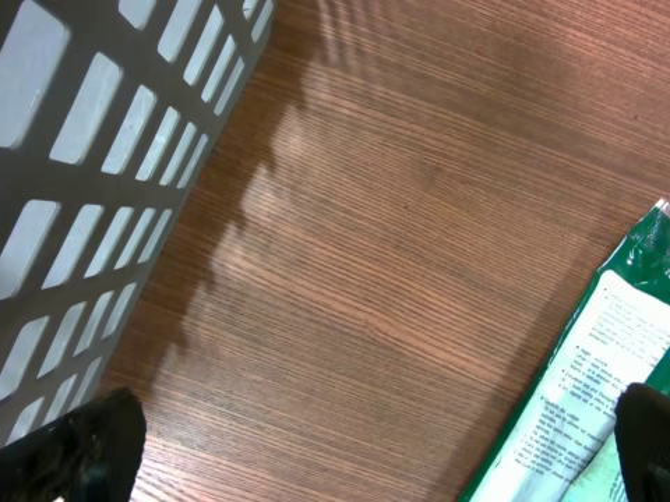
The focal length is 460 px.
> Moving the grey slatted basket at pixel (87, 88) which way, left or right, would make it less off-centre in the picture?
right
> If the grey slatted basket at pixel (87, 88) were pushed sideways toward the image's nearest edge, would it go left or right?
left
